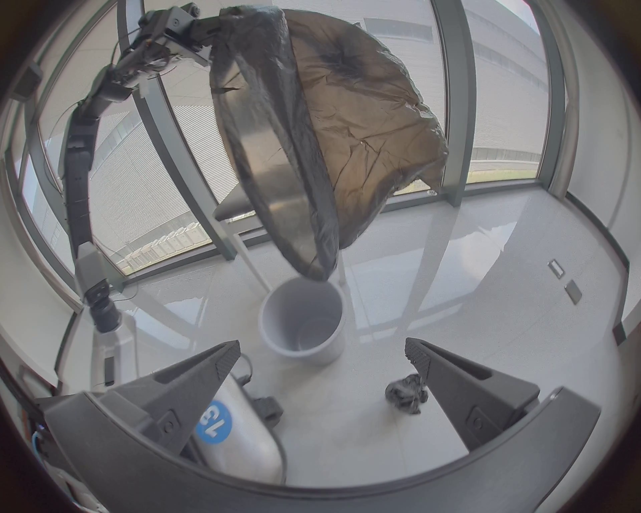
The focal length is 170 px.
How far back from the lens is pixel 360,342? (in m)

0.551m

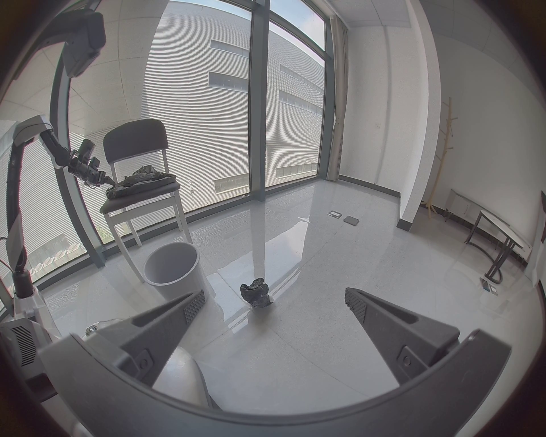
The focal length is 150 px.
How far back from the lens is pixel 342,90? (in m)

1.667m

